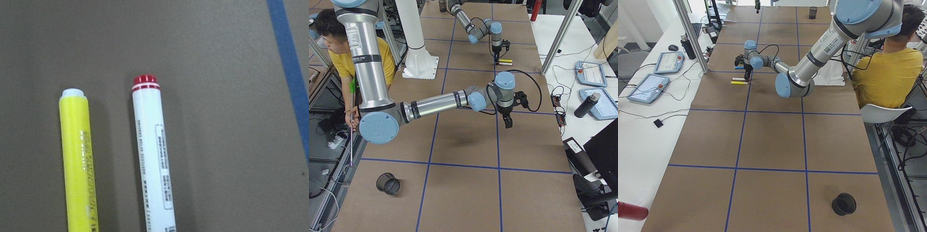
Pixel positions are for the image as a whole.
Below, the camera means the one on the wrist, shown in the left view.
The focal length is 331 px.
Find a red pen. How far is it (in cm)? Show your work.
Pixel: (159, 195)
Endpoints: (142, 194), (171, 191)
Size in the image = √((171 − 142)² + (194 − 191)²) = 29 px
Physical size ≈ 1.5 cm
Depth = focal length × physical size / size in the image = 331 × 1.5 / 29 = 17.1 cm
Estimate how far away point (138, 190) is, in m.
0.177
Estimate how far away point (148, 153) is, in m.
0.166
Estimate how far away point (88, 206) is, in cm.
16.5
